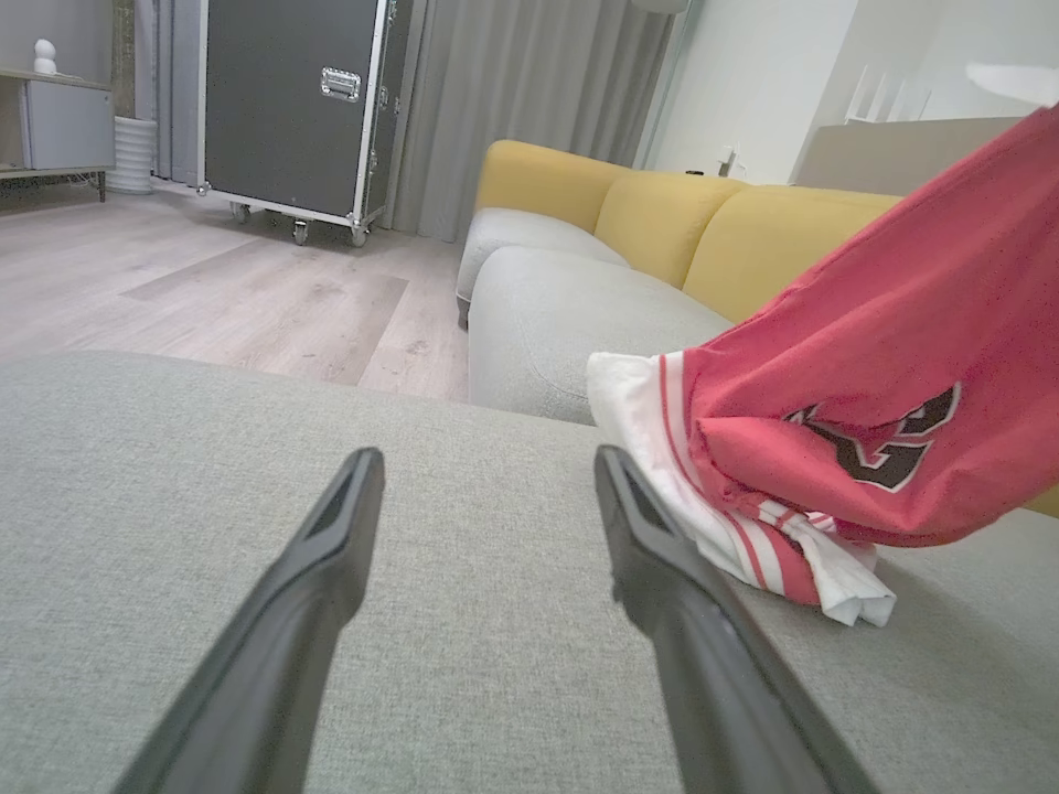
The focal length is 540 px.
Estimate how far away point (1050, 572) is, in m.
0.392
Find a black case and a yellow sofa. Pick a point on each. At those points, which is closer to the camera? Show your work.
Black case: pixel (288, 100), depth ≈ 219.8 cm
Yellow sofa: pixel (662, 211), depth ≈ 186.5 cm
Depths: 186.5 < 219.8
Closer: yellow sofa
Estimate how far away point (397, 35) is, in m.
2.452
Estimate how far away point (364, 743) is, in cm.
17.7
